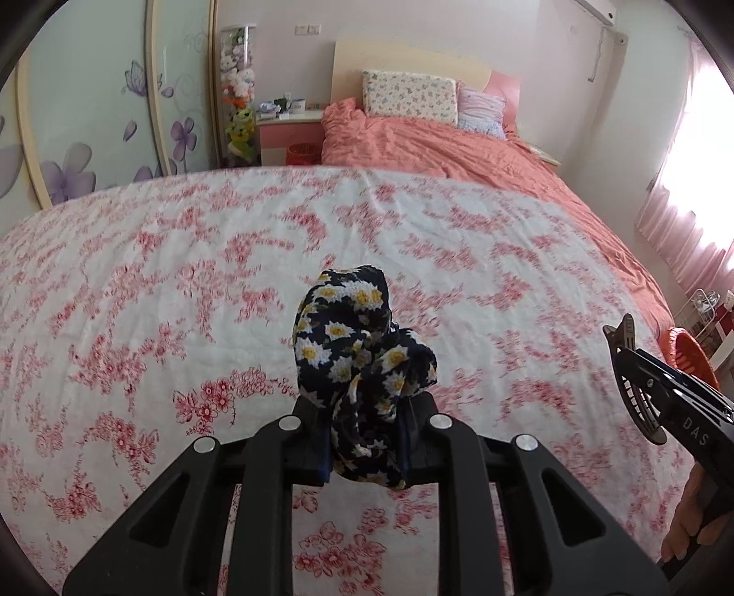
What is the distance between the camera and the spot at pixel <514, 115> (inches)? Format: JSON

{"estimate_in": 68.4}

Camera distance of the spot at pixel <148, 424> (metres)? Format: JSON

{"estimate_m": 0.111}

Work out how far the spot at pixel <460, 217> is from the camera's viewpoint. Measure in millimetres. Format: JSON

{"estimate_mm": 282}

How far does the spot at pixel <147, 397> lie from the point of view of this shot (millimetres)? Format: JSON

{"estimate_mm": 121}

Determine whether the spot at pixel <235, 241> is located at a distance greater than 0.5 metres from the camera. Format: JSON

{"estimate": false}

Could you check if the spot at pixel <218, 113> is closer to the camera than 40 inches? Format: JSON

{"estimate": false}

